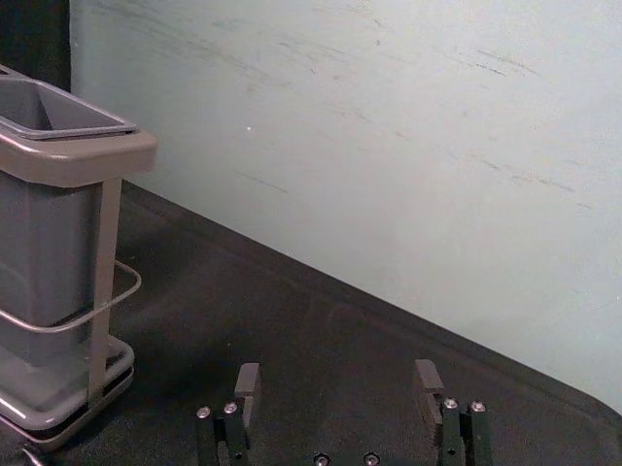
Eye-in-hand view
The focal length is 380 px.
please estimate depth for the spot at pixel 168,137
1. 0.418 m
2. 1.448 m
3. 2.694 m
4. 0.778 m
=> 4.
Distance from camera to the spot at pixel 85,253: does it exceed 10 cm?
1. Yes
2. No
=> 1.
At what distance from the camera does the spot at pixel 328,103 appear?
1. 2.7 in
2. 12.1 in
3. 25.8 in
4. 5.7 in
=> 3.
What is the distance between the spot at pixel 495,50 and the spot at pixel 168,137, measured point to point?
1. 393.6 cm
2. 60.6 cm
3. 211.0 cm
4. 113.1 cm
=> 2.
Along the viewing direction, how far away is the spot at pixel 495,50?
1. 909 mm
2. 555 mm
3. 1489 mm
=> 2.
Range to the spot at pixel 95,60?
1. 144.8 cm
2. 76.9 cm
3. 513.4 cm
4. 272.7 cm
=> 2.
